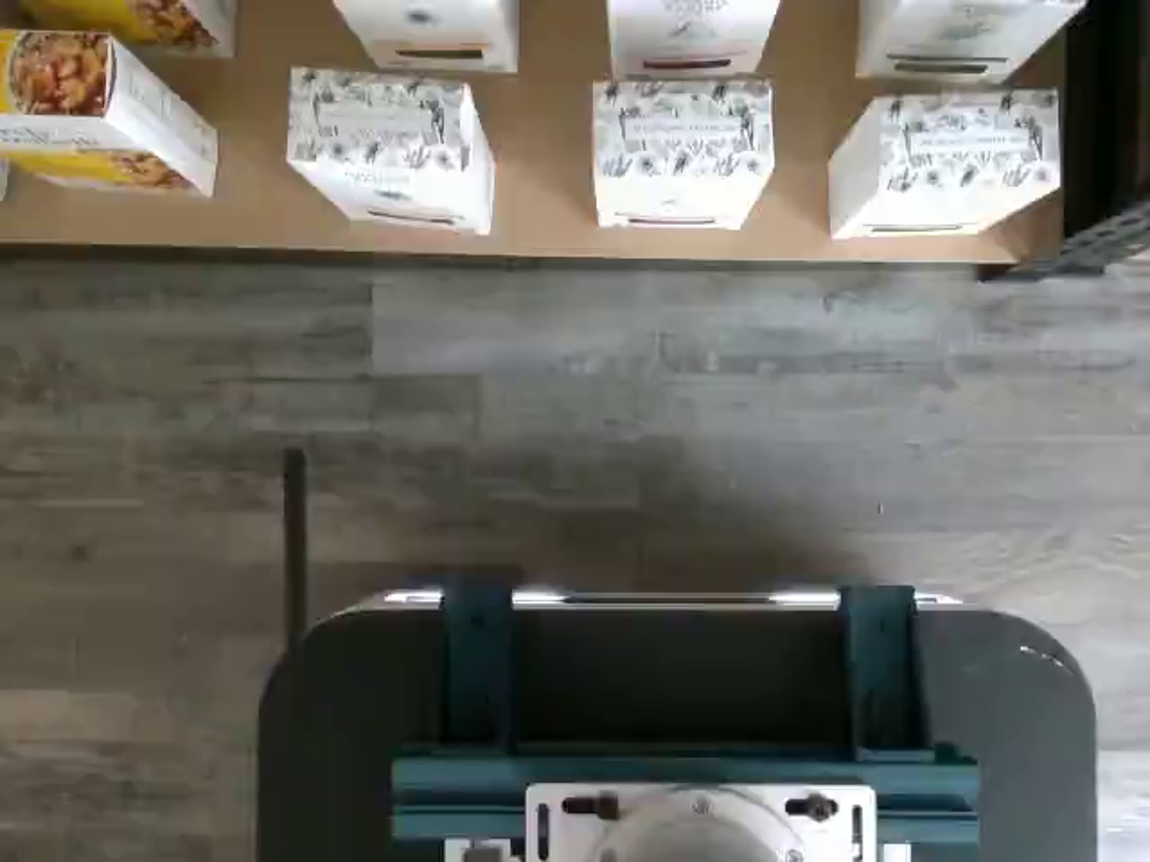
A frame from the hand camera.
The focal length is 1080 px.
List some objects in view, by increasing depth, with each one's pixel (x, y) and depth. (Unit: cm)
yellow food box: [78, 108], 72.8 cm
white patterned box: [960, 162], 73.2 cm
white patterned box: [669, 153], 74.0 cm
white patterned box: [392, 149], 74.0 cm

